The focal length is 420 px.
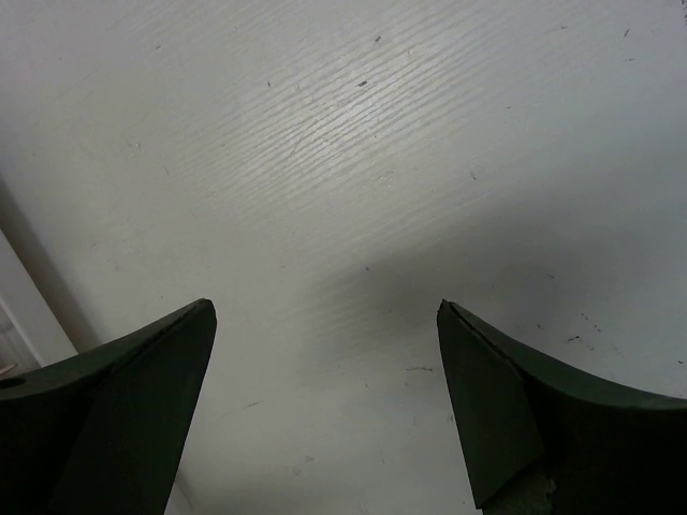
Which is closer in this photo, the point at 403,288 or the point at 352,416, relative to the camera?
the point at 403,288

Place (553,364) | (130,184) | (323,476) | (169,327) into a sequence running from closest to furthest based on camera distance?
(553,364), (169,327), (130,184), (323,476)

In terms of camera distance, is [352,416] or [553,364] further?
[352,416]

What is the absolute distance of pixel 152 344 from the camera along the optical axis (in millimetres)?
101

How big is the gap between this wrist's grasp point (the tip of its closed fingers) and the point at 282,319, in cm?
11.5

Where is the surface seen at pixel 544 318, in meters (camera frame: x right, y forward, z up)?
(0.107, 0.223, -0.029)

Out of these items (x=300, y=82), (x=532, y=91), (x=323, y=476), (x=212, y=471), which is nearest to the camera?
(x=532, y=91)

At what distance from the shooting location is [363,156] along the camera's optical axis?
223 millimetres

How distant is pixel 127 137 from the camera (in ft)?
0.824

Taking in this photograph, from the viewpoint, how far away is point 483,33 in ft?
0.645

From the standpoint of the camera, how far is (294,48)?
0.217 m

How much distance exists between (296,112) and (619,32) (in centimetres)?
15.5

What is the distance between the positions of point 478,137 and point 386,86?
5.3 cm

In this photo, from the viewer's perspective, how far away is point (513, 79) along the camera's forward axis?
0.652 feet

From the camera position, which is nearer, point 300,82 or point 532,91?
point 532,91

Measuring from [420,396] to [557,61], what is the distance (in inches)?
7.49

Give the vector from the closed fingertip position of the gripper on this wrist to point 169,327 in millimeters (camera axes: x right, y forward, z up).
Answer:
(-41, -37, -1)

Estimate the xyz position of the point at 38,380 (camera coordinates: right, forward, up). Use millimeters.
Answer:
(-57, 77, -22)

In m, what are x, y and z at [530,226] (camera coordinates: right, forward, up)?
(0.095, 0.213, 0.019)

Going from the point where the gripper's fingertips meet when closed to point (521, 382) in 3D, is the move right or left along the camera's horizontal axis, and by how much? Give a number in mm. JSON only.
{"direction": "right", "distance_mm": 41}

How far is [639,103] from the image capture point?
0.190 metres

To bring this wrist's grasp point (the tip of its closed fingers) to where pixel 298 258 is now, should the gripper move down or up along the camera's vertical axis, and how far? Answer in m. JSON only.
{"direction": "up", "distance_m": 0.020}

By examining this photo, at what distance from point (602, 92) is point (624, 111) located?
1.3 cm

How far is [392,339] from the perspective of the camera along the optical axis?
24.6cm

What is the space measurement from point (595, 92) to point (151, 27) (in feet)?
0.762

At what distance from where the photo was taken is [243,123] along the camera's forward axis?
23.3cm
